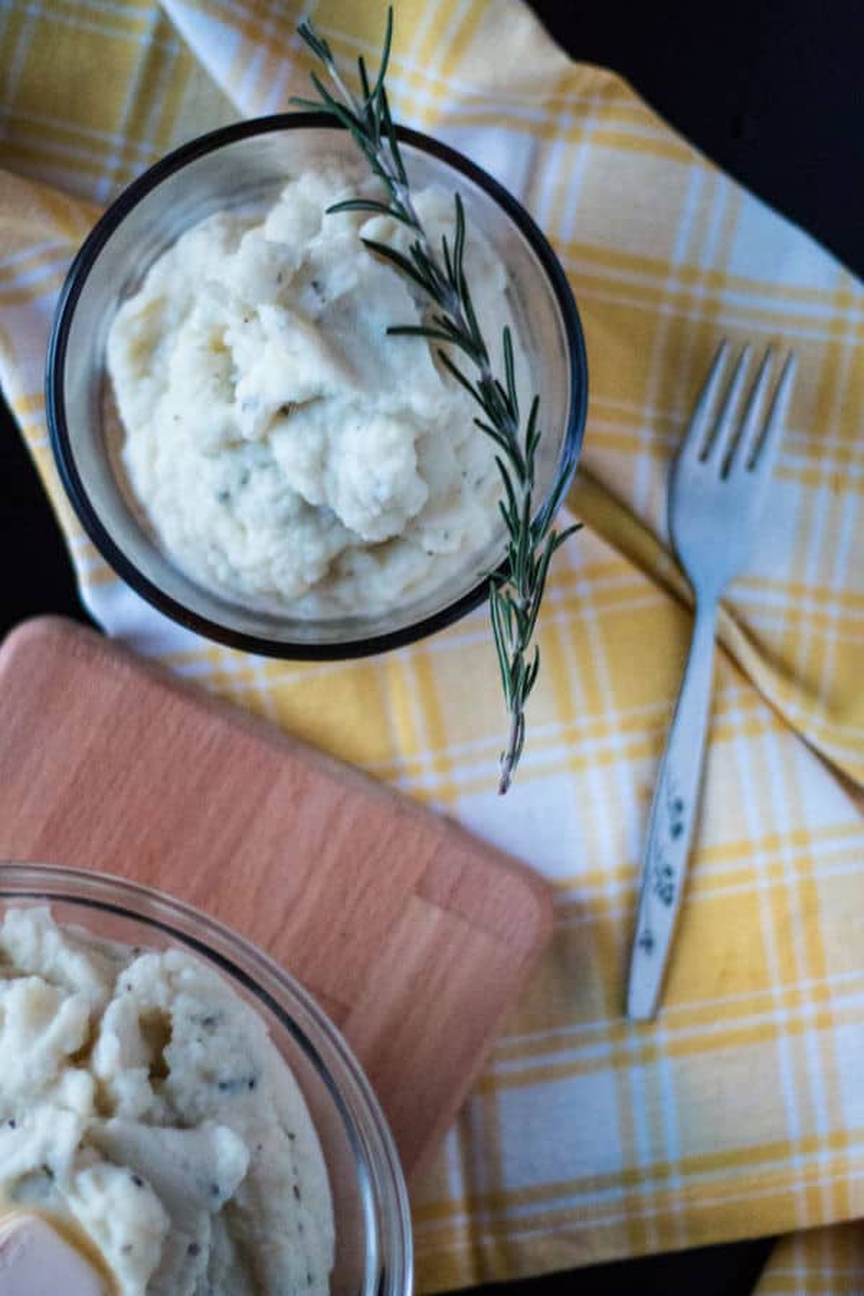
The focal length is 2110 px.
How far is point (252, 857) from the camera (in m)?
0.547
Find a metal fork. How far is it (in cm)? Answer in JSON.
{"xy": [707, 560], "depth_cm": 56.6}
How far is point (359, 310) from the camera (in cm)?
47.7
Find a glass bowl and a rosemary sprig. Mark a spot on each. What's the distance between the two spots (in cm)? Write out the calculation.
Glass bowl: pixel (258, 182), depth ≈ 53.4 cm
Rosemary sprig: pixel (477, 378), depth ≈ 49.5 cm
Difference across the image ≈ 7.7 cm
Depth difference = 53.4 - 49.5 = 3.9 cm
Straight-line distance = √(difference across the image² + depth difference²) = √(7.7² + 3.9²) = 8.6 cm
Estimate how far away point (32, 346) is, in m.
0.558
